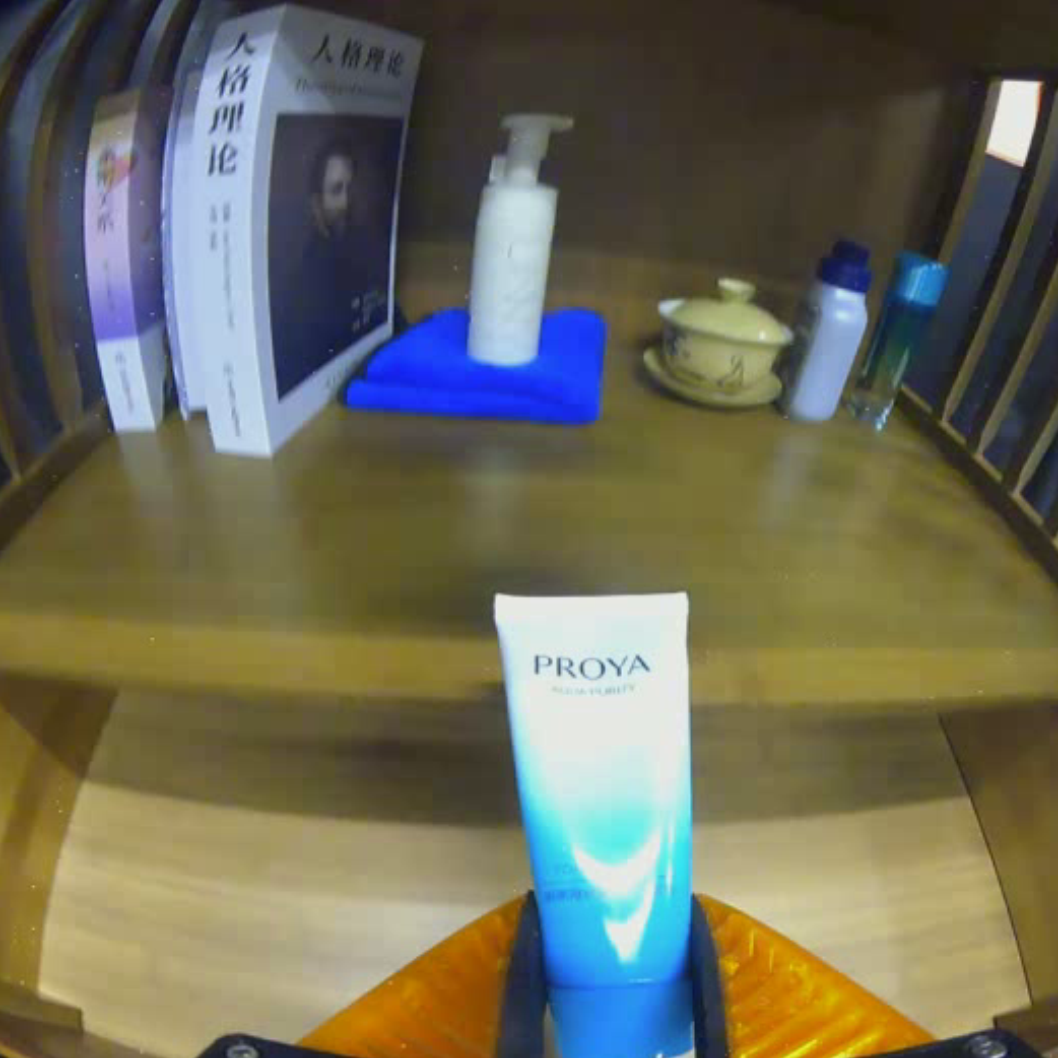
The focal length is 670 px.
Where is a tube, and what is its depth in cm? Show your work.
Pixel: (602, 784)
Opposite edges: (524, 833), (690, 828)
Apparent span = √((690 - 524)² + (833 - 828)²) = 166 px
Physical span ≈ 3.1 cm
Depth = focal length · physical span / apparent span = 670 · 3.1 / 166 = 12.5 cm
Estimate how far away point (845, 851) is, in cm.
29.5
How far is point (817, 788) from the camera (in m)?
0.32
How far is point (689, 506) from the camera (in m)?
0.29
